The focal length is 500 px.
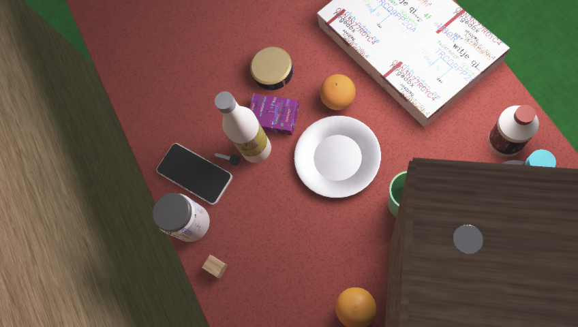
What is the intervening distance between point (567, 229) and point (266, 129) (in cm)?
65.4

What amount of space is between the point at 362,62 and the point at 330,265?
0.397m

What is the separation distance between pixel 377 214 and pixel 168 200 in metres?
0.375

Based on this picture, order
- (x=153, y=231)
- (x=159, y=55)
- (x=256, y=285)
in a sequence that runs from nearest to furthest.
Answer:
(x=256, y=285)
(x=159, y=55)
(x=153, y=231)

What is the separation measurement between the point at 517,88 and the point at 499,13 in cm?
96.1

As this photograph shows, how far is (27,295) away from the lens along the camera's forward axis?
2.643 feet

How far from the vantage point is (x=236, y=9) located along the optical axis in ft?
3.620

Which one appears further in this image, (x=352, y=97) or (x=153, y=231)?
(x=153, y=231)

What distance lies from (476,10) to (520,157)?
105.6 centimetres

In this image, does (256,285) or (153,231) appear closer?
(256,285)

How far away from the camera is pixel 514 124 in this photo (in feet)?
2.695

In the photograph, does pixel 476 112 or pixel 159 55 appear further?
pixel 159 55

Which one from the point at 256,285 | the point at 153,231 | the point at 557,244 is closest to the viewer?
the point at 557,244

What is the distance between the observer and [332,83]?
0.946 m

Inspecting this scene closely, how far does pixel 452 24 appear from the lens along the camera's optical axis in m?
0.957

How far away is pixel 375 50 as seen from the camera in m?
0.966

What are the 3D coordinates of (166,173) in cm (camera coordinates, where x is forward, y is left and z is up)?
(100.4, 24.4, -2.0)

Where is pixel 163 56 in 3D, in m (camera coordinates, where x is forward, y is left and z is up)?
(1.097, 0.274, 0.232)

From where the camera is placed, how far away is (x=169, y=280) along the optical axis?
147.8 centimetres

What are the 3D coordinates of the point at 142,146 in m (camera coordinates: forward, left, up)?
(1.040, 0.302, 0.036)

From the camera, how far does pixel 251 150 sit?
3.016ft

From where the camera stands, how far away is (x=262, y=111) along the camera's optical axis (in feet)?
3.249

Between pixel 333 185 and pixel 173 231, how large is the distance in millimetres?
302
